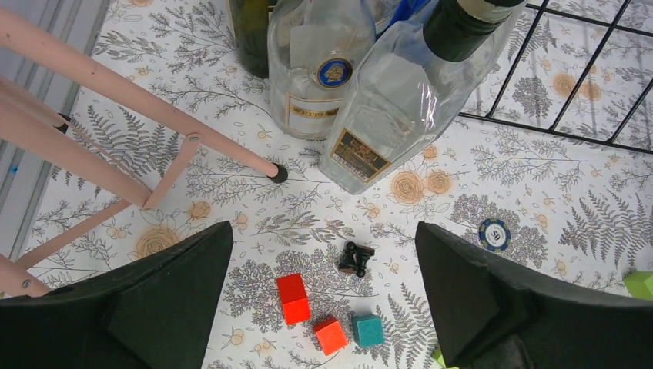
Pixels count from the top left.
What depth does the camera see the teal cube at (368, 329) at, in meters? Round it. Estimated at 0.33 meters.
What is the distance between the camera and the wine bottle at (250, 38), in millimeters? About 318 millimeters from the camera.
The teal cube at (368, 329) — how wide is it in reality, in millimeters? roughly 30 millimeters
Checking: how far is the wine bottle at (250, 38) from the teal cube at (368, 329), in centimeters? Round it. 31 centimeters
